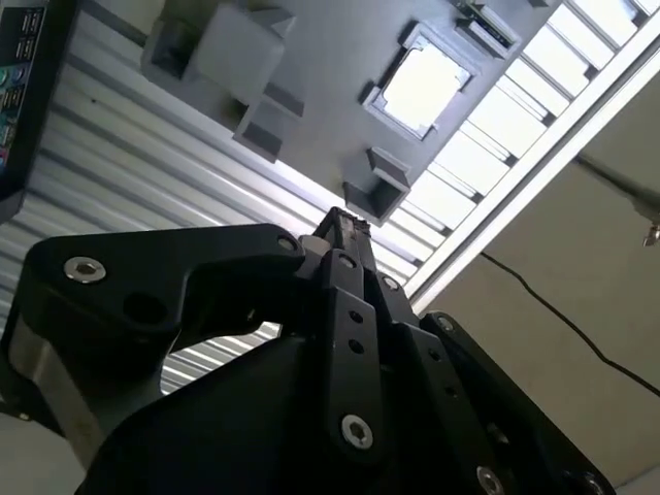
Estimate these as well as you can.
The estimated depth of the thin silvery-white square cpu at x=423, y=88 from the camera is 11.0 inches.
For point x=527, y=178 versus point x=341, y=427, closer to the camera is point x=341, y=427.
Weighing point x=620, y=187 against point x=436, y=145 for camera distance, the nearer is point x=436, y=145.
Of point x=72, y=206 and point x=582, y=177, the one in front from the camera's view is point x=72, y=206.
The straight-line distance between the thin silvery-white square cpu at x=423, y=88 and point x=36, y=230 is 13.6 inches.
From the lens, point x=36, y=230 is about 14.0 inches away.
